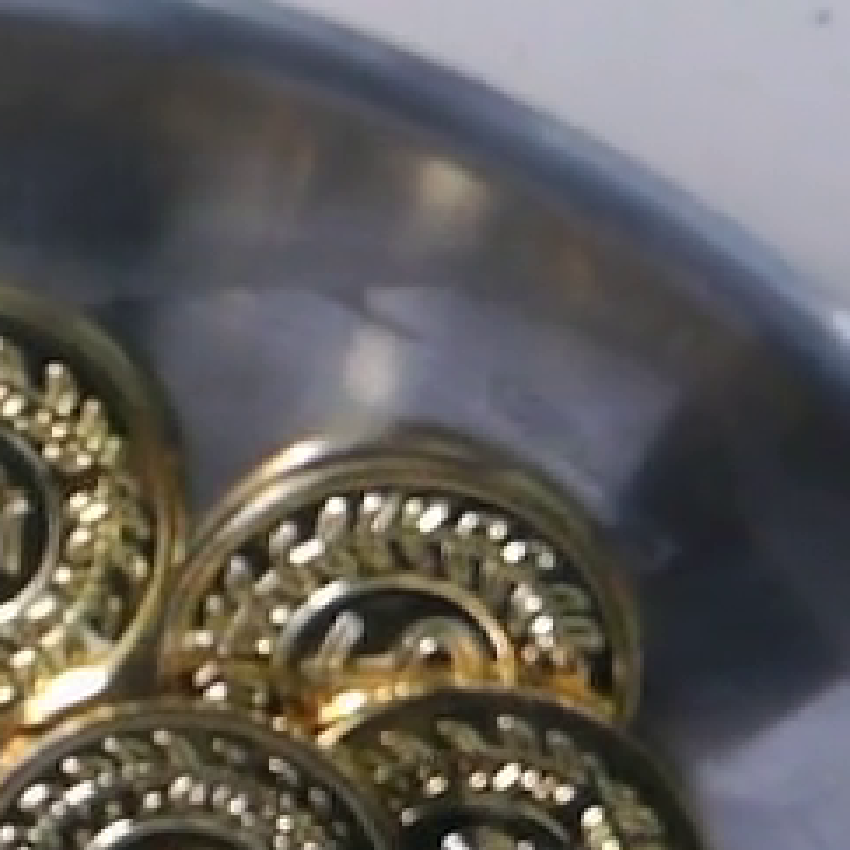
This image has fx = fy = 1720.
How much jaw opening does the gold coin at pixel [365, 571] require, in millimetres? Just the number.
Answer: 18
